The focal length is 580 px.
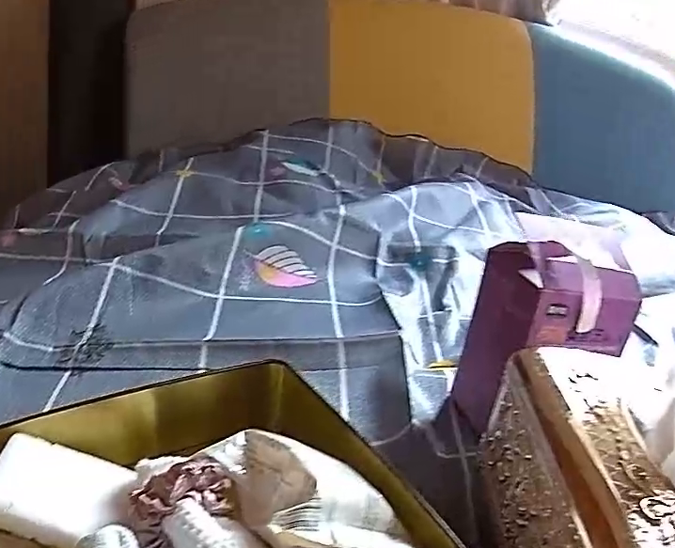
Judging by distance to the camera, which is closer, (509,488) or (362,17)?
(509,488)

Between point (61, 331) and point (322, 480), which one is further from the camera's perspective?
point (61, 331)

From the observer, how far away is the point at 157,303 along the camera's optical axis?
50.8 centimetres

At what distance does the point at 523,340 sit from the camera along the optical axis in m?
0.35

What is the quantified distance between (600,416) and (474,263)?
42.9 cm

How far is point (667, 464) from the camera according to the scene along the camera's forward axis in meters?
0.21

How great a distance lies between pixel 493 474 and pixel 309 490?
4.73 inches

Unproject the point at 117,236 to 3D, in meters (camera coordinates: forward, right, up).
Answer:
(0.627, -0.244, 0.050)

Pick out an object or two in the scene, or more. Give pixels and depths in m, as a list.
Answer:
- purple box [546, 322]: 0.346 m
- grey checked bedspread [151, 285]: 0.518 m
- ornate gold tissue box [631, 539]: 0.181 m

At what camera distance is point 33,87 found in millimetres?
1256

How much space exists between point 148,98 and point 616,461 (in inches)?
40.78

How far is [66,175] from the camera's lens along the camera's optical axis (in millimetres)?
1113

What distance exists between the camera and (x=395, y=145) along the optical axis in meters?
1.04

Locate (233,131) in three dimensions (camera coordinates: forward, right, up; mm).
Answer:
(1050, -176, 271)

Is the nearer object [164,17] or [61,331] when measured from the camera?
[61,331]

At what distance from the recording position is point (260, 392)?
1.155 feet

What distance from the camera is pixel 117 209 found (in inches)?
26.65

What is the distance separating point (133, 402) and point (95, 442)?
0.03m
